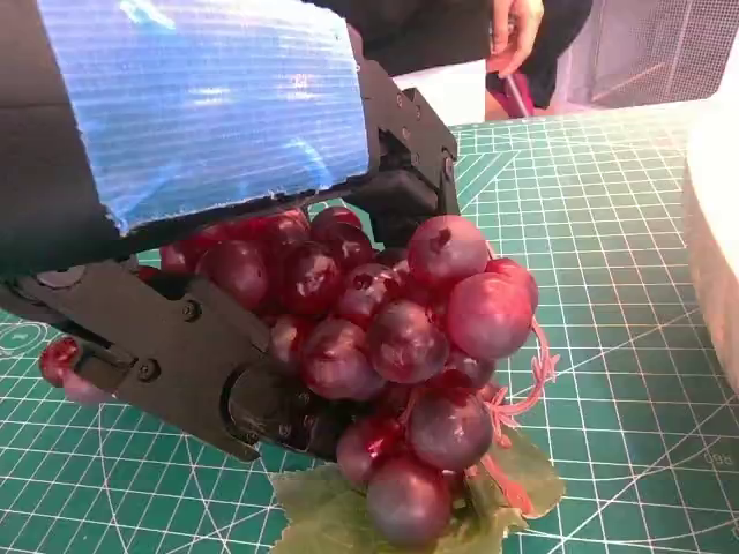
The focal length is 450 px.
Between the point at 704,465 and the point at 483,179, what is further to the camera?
the point at 483,179

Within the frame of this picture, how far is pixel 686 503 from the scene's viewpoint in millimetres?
105

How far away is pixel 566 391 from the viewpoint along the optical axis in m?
0.133

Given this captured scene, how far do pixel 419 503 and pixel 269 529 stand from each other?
5.1cm

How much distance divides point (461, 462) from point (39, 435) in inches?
5.95

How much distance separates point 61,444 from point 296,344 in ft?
0.368

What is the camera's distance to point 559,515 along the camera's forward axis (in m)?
0.108

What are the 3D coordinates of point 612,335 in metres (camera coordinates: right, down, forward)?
(0.078, 0.018, 0.144)

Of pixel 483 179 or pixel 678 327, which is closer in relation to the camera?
pixel 678 327

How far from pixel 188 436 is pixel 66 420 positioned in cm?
5.2

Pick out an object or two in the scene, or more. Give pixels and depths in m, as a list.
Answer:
- green leaf (346,519): 0.107 m

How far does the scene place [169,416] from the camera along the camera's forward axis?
7.5cm

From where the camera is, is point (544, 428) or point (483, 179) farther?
point (483, 179)

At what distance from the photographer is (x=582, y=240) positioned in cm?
18.1

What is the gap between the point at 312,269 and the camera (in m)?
0.101

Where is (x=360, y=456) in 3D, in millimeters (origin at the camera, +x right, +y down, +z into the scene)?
(-1, 37, 95)

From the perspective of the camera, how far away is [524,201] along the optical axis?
20.8cm

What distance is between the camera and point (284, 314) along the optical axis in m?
0.105
